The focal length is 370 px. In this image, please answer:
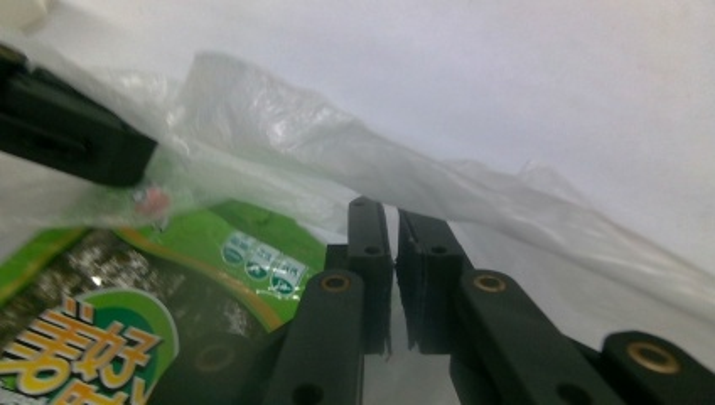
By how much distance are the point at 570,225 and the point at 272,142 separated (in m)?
0.120

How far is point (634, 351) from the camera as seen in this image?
0.054 metres

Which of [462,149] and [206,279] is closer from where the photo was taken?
[206,279]

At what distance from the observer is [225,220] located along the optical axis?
0.118 m

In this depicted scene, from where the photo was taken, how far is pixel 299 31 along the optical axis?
0.202 meters

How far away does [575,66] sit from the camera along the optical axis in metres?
0.177

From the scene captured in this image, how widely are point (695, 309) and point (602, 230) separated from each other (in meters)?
0.038

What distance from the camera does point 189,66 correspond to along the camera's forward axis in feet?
0.625

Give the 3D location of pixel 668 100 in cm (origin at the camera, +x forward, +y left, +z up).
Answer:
(16.2, -13.9, 4.5)

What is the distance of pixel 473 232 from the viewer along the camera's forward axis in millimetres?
140

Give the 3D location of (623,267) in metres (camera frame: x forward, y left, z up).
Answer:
(0.114, -0.083, -0.020)

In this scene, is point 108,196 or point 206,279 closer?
point 206,279

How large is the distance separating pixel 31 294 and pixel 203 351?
4.34 inches

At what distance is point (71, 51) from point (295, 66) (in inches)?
5.03

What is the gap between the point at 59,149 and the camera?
0.115 meters

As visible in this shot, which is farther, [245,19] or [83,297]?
[245,19]

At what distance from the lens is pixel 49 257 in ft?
0.421
